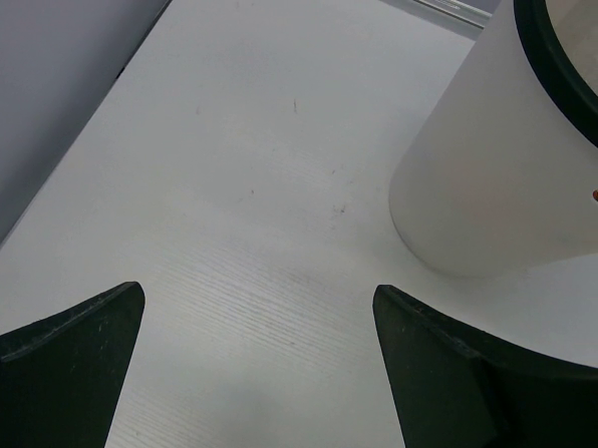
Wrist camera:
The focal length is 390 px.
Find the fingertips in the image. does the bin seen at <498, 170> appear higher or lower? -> higher
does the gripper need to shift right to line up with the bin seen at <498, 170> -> yep
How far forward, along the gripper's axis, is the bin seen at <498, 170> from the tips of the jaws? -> 3.9 in
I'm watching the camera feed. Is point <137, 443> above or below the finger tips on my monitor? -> below
